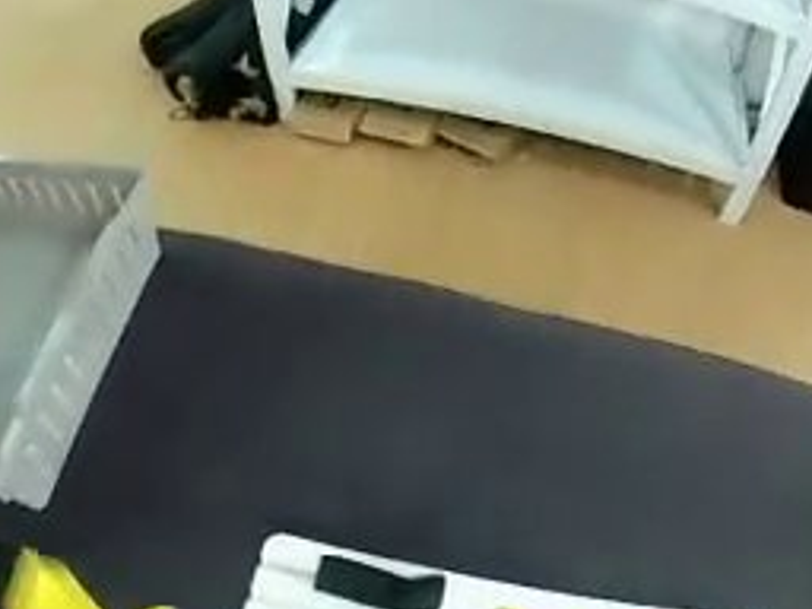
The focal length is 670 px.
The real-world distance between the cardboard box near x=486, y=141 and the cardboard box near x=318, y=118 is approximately 16in.
